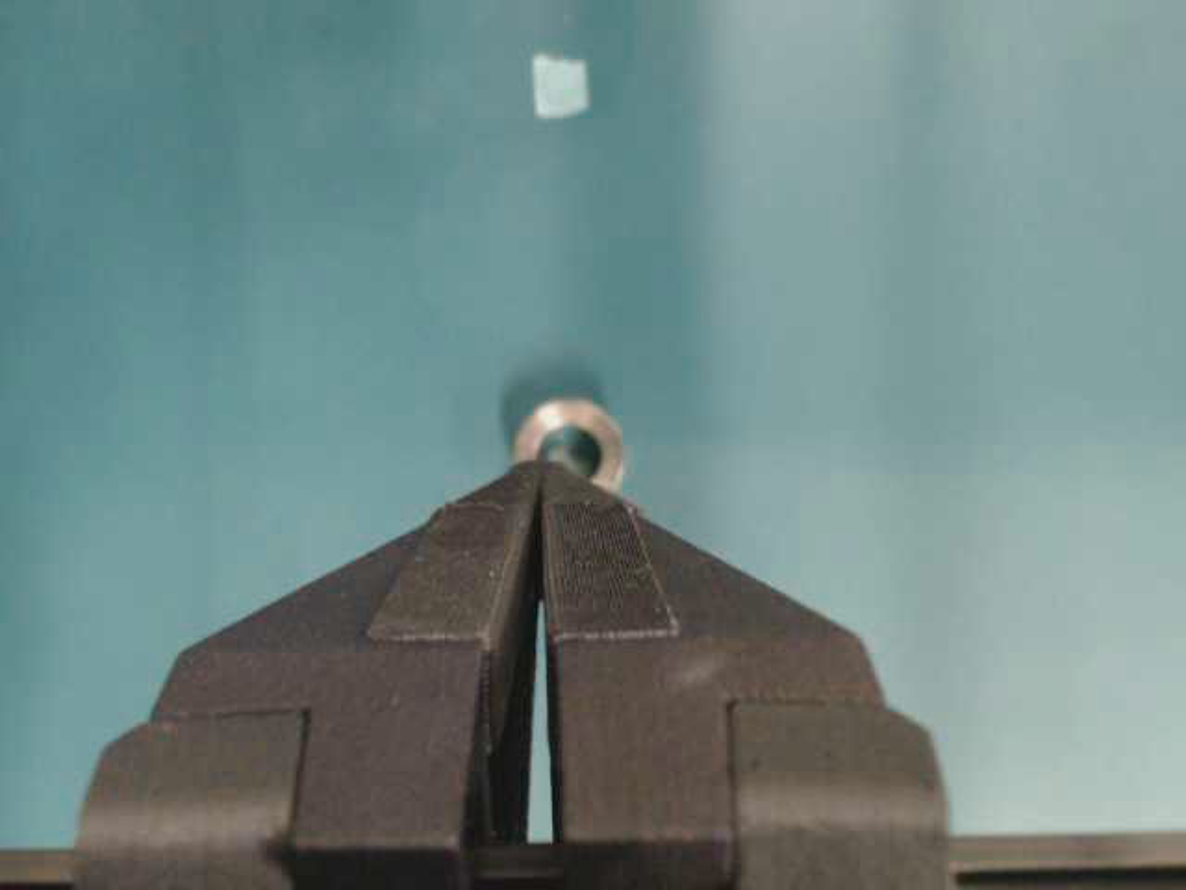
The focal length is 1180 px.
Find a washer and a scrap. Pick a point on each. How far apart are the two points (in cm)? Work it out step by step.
Washer: pixel (567, 440), depth ~ 26.6 cm
Scrap: pixel (560, 84), depth ~ 25.9 cm
Difference across the image ~ 7.8 cm
Depth difference = 26.6 - 25.9 = 0.7 cm
Straight-line distance = sqrt(difference across the image**2 + depth difference**2) = sqrt(7.8**2 + 0.7**2) = 7.8 cm
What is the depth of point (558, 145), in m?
0.259
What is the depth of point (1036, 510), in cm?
26.3
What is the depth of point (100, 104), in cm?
25.9
